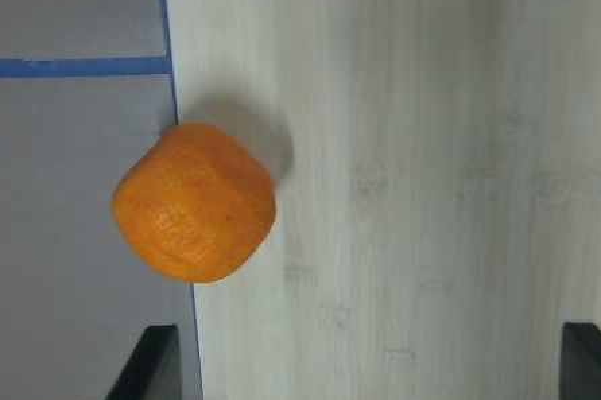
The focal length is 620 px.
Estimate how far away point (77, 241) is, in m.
0.37
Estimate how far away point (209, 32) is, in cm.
32.2
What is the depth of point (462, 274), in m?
0.35
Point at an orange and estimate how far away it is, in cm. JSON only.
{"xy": [194, 209], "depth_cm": 27.7}
